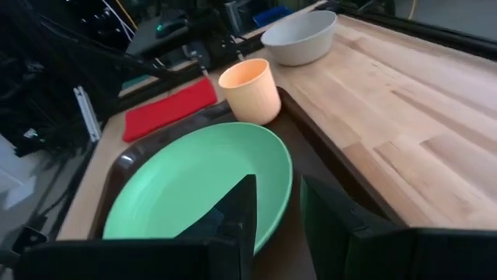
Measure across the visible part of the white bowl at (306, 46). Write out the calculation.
Physical size ~ 14.1 cm
Edges: (268, 49), (334, 29)
Apparent size = sqrt((334 - 268)**2 + (49 - 29)**2) = 69 px
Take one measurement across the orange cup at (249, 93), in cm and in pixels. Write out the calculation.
Physical size ~ 8.0 cm
Edges: (227, 100), (275, 86)
Apparent size = sqrt((275 - 227)**2 + (100 - 86)**2) = 50 px
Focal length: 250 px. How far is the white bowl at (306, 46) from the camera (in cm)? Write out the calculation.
Distance = focal length * physical size / apparent size = 250 * 14.1 / 69 = 51.1 cm
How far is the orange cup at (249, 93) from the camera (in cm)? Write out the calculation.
Distance = focal length * physical size / apparent size = 250 * 8.0 / 50 = 40.0 cm
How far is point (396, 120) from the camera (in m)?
0.340
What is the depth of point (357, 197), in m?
0.267
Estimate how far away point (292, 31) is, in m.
0.626
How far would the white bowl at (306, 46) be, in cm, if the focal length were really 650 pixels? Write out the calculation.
Distance = focal length * physical size / apparent size = 650 * 14.1 / 69 = 132.8 cm
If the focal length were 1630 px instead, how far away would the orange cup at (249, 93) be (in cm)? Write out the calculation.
Distance = focal length * physical size / apparent size = 1630 * 8.0 / 50 = 260.8 cm
